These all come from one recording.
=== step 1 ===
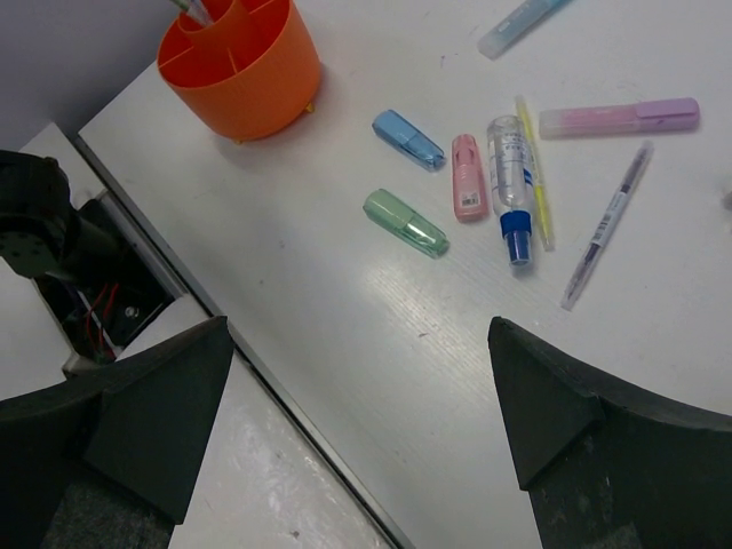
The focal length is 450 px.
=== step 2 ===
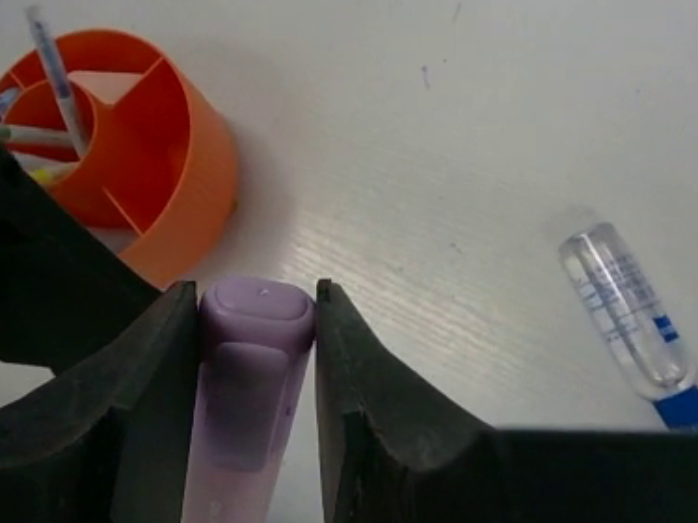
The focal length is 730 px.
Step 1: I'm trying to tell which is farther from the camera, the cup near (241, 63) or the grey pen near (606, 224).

cup

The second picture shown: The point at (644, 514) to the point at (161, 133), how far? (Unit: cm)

43.1

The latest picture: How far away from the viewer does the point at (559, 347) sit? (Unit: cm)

41.2

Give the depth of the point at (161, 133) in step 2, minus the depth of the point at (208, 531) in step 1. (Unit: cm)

10.2

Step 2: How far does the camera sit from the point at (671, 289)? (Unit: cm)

40.7

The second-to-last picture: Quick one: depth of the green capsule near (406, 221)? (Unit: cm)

38.1

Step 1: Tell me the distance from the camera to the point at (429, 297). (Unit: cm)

35.9

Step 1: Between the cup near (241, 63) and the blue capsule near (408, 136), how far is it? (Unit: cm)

17.6

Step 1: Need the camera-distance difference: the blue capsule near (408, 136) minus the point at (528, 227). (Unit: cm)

7.8

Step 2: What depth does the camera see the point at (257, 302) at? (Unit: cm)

14.4

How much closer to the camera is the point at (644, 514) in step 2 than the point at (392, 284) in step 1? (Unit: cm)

34.0

